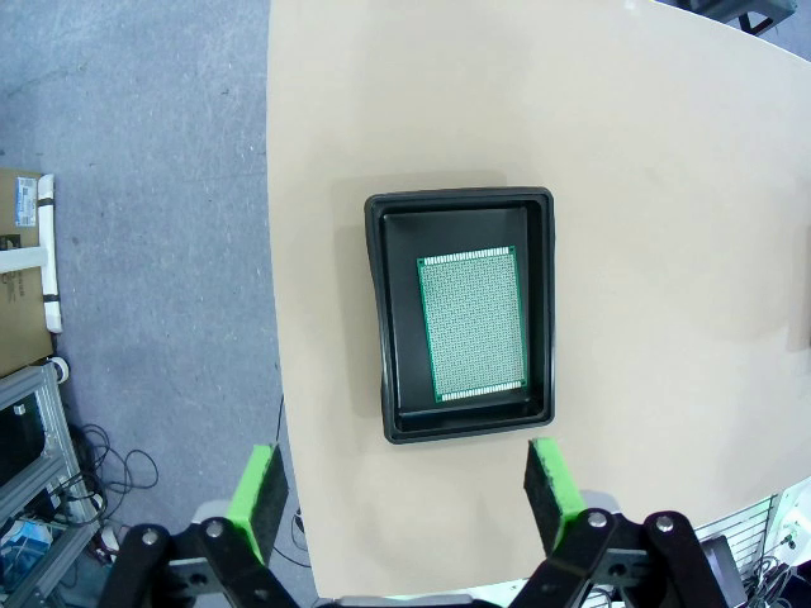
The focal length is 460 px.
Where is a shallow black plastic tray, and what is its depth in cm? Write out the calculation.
Pixel: (432, 222)
Edges: (457, 190), (472, 433)
Size in pixels = sqrt((472 - 457)**2 + (433 - 190)**2) = 243 px
Physical size ~ 18.6 cm
Depth = focal length * physical size / size in pixels = 460 * 18.6 / 243 = 35.2 cm
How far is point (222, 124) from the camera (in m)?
1.103
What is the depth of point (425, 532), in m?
0.396
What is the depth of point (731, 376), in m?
0.408
